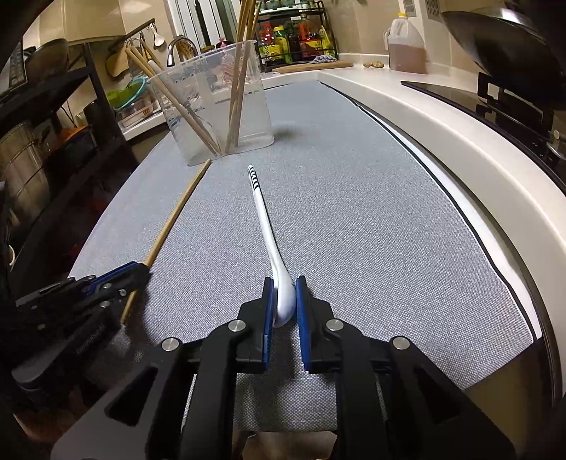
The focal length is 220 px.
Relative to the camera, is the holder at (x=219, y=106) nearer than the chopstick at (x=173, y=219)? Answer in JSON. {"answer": false}
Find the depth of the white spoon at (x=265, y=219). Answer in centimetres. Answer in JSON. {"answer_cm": 17.9}
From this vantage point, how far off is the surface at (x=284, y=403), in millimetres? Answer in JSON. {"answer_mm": 85}
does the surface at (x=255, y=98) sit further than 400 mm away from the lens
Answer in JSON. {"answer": false}
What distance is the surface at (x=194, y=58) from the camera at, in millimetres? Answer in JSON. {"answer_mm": 189}
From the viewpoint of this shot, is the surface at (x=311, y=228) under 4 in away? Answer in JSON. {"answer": false}
